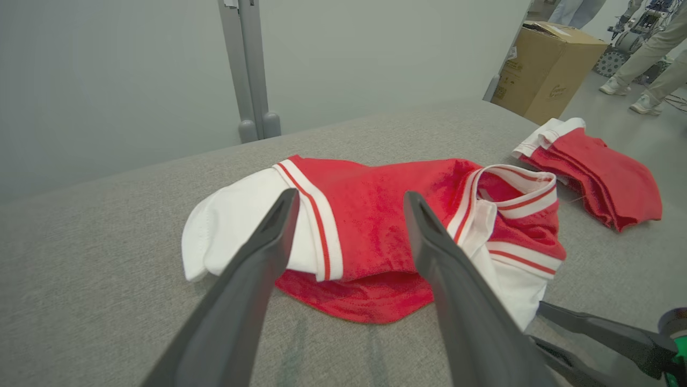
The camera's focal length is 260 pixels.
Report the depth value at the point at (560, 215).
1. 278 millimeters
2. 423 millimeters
1.
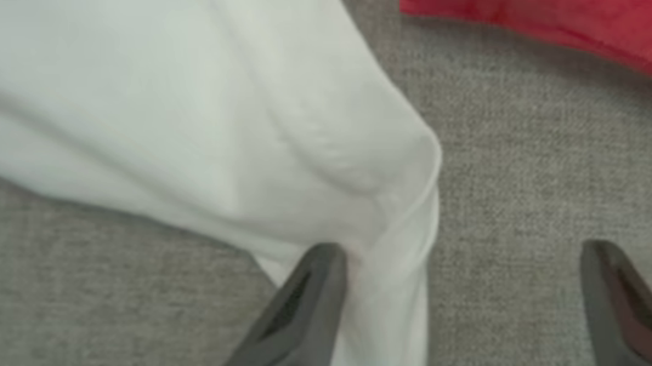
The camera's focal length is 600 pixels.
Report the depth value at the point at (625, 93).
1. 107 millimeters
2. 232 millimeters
1.
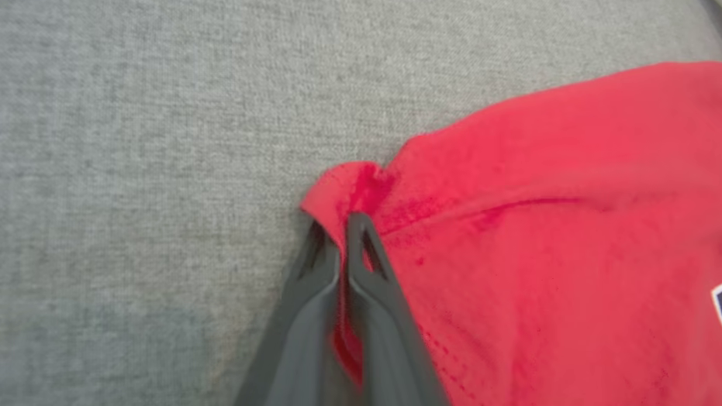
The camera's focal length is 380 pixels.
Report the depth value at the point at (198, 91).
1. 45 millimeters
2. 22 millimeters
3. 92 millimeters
3.
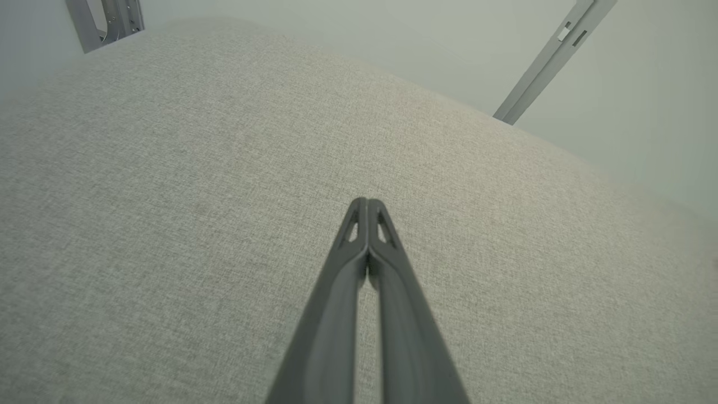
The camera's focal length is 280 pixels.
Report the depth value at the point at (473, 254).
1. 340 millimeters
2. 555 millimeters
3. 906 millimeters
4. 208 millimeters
4.
